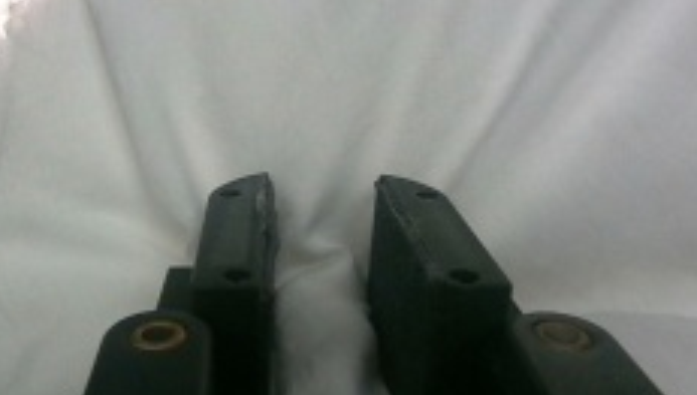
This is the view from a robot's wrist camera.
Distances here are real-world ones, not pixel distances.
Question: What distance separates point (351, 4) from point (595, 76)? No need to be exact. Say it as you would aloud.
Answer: sixty-six millimetres

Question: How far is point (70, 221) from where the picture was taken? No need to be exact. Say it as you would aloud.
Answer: one hundred fifty-seven millimetres

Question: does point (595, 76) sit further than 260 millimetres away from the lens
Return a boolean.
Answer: false

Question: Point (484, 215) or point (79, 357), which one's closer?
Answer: point (79, 357)

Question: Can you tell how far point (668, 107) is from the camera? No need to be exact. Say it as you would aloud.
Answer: one hundred sixty-four millimetres

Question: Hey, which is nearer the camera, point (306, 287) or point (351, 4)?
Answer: point (306, 287)

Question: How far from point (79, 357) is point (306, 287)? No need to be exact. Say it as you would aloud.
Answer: forty-eight millimetres

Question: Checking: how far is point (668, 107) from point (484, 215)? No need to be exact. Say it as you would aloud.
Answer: fifty-three millimetres

